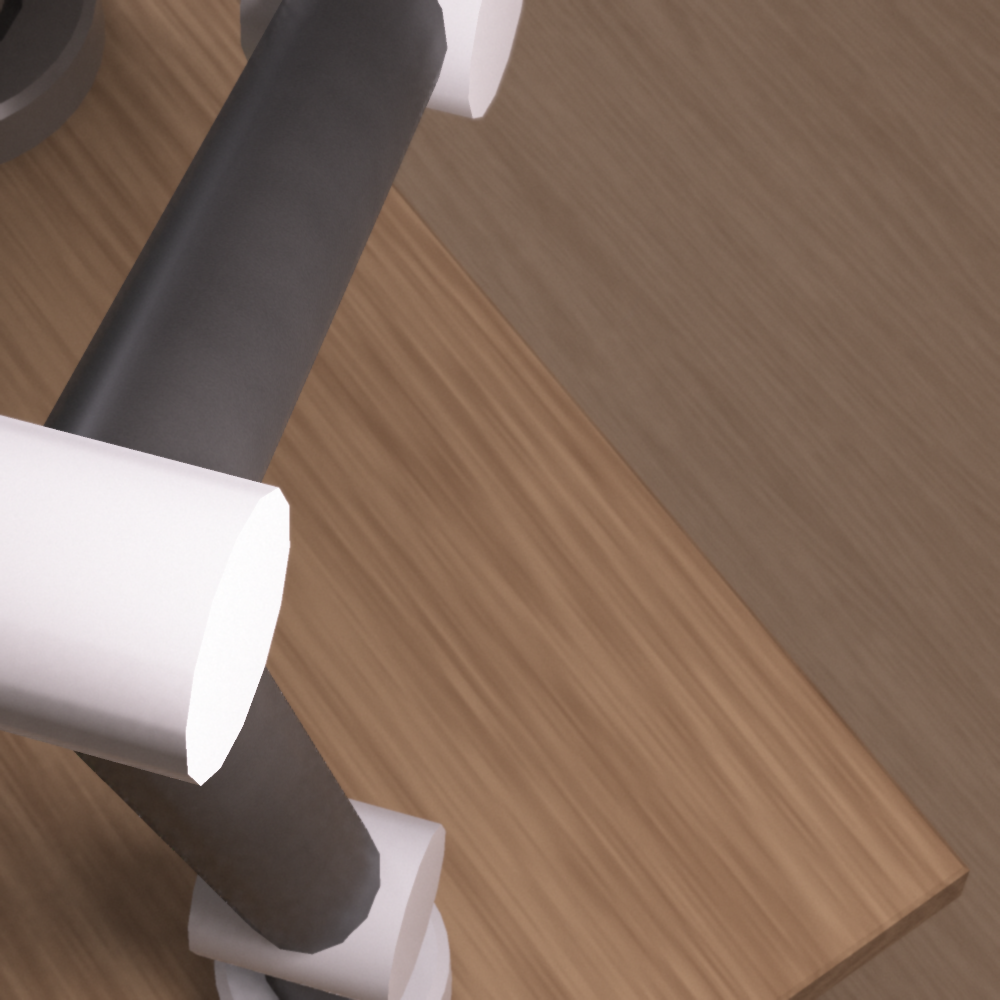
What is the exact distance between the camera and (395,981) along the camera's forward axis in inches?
35.37

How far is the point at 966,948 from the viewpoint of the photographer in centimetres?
168.0

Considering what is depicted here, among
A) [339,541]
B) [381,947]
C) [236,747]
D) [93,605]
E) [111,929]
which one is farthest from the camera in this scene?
[339,541]

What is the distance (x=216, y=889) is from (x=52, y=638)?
0.271m

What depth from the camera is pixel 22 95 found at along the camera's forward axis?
1.139 meters

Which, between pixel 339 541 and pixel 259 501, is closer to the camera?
pixel 259 501

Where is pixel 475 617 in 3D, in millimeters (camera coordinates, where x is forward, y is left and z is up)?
(1066, 9, -43)

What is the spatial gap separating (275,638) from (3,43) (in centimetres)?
27.4

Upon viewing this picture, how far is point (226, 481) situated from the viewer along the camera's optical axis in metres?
0.564

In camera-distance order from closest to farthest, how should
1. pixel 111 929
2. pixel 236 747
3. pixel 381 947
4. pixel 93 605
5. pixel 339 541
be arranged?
pixel 93 605 → pixel 236 747 → pixel 381 947 → pixel 111 929 → pixel 339 541

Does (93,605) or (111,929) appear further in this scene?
(111,929)

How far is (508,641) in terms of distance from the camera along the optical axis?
106.1cm

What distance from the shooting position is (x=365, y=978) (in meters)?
0.887

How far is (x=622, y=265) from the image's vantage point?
1.905m

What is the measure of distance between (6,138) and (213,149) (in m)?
0.486

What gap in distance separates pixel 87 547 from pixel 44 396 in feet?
1.898

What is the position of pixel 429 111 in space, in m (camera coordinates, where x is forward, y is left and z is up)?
(1.966, 0.048, 0.264)

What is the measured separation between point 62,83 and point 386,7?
1.420ft

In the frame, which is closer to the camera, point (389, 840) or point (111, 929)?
point (389, 840)

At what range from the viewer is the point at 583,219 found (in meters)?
1.923

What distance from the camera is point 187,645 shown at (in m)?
0.540

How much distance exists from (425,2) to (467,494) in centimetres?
35.4

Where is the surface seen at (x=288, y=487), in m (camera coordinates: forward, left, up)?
(1.093, 0.080, 0.005)
